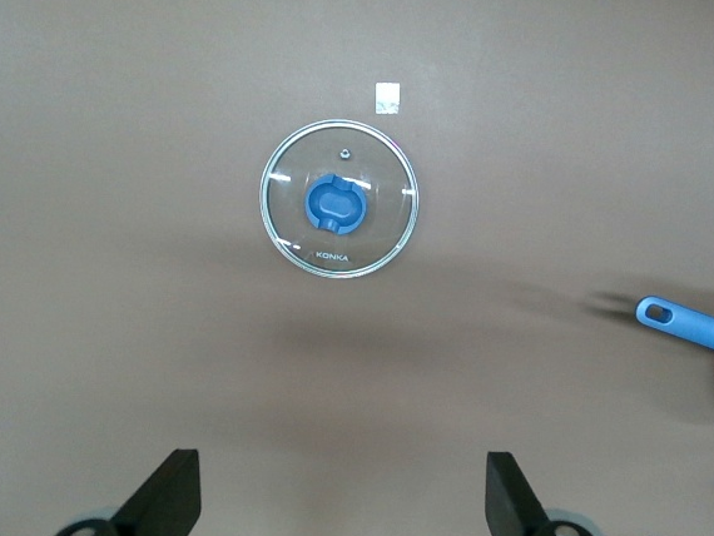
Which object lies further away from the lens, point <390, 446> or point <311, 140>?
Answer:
Point <390, 446>.
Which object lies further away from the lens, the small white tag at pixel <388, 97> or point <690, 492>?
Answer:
Point <690, 492>.
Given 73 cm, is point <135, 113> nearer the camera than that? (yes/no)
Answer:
Yes.
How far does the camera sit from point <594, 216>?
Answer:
About 52.8 cm.
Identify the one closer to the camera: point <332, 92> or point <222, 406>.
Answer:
Point <332, 92>.
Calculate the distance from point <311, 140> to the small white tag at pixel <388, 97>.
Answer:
About 9.3 cm.
